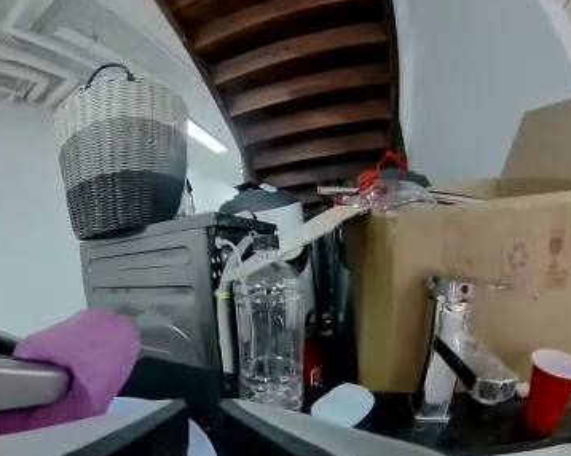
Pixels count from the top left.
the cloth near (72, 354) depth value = 0.3 ft
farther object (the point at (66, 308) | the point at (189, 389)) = the point at (66, 308)
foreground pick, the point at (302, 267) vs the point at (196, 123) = the point at (302, 267)
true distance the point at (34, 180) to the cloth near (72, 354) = 6.9 ft
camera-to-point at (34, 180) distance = 4.0 ft
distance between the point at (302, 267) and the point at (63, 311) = 6.1 ft
